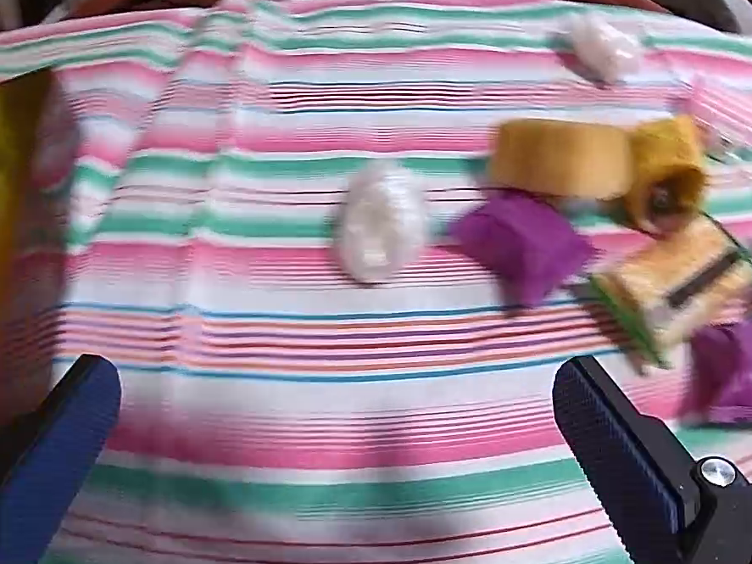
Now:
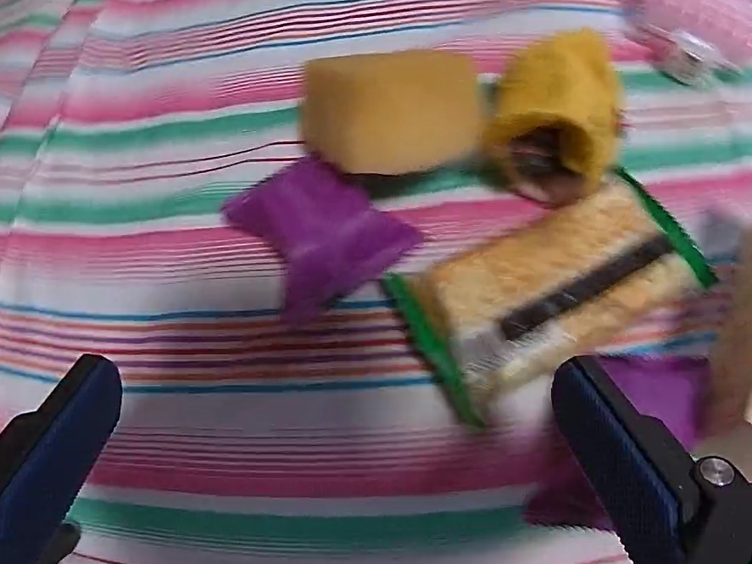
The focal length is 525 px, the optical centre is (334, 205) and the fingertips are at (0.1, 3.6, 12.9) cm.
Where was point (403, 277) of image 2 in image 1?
[595, 275]
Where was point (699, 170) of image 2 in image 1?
[737, 215]
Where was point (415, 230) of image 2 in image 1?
[590, 246]
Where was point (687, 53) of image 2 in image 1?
[722, 138]
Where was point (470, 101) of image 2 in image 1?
[622, 157]
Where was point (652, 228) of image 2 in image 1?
[729, 244]
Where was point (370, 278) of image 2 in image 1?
[571, 277]
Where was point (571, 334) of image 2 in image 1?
[704, 305]
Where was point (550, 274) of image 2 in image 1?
[684, 269]
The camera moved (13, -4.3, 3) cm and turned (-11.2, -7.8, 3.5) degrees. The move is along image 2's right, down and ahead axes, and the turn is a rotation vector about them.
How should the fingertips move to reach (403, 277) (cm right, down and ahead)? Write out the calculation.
In image 1: (595, 275)
Lens distortion: too large to triangulate
Depth by eye ≈ 17.9 cm
Right of the camera = (x − centre x) × depth / focal length = (403 − 334) × 17.9 / 525 = 2.4 cm
Down from the camera = (y − centre y) × depth / focal length = (277 − 205) × 17.9 / 525 = 2.5 cm
From the fingertips = (right, down, depth) − fingertips = (2.4, 2.5, 17.9) − (0.1, 3.6, 12.9) = (2.3, -1.1, 5.0) cm
Is that point where the fingertips would close? no
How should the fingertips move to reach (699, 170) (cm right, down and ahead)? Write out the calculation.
In image 1: (737, 215)
Lens distortion: too large to triangulate
Depth by eye ≈ 19.0 cm
Right of the camera ≈ 16.0 cm
Down from the camera ≈ -1.6 cm
From the fingertips = (right, down, depth) − fingertips = (16.0, -1.6, 19.0) − (0.1, 3.6, 12.9) = (15.9, -5.2, 6.1) cm
Is that point where the fingertips would close? no
